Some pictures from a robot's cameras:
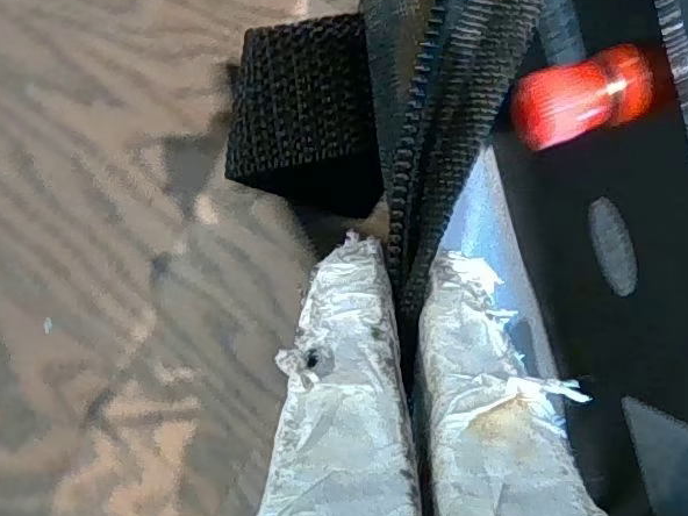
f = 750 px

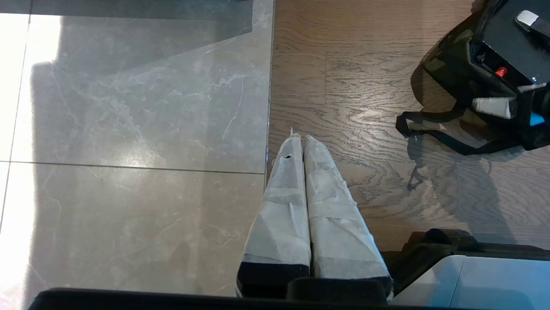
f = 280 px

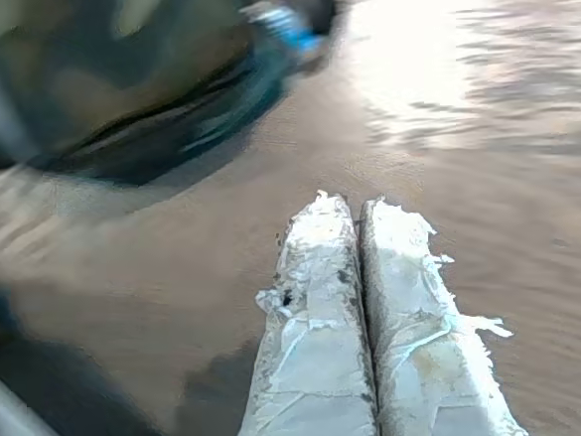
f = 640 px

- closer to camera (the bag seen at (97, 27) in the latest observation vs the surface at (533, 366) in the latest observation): the bag seen at (97, 27) in the latest observation
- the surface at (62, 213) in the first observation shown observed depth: 36 cm
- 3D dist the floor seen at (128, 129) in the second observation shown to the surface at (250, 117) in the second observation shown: 28 cm
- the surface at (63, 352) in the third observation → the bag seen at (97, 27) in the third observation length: 33 cm
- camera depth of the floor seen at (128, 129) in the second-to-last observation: 63 cm
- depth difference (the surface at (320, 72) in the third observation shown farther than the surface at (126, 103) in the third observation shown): 15 cm
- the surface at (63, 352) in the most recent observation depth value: 62 cm
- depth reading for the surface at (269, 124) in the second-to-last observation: 64 cm
